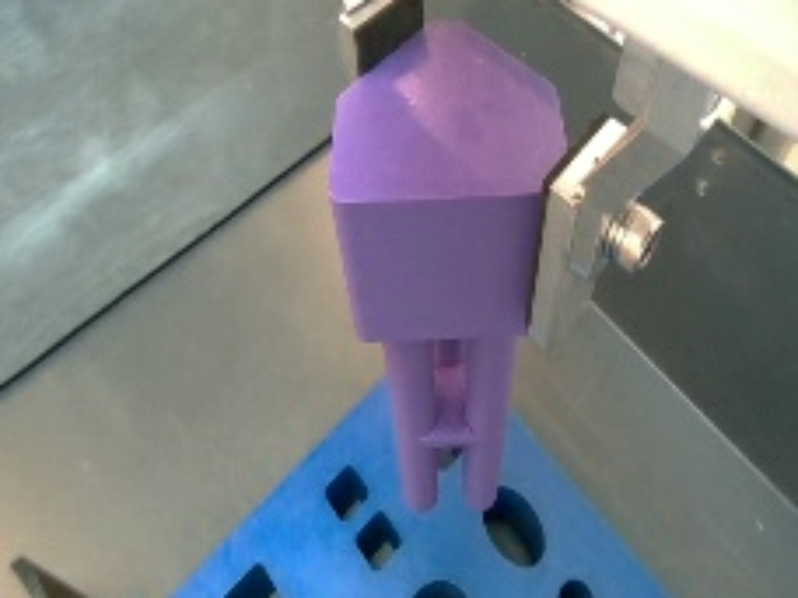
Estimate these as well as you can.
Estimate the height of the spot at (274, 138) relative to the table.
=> approx. 2.0 cm
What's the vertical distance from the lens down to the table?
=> approx. 38.8 cm
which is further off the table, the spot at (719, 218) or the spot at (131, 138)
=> the spot at (719, 218)
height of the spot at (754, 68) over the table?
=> approx. 34.8 cm
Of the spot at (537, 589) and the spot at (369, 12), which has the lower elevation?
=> the spot at (537, 589)
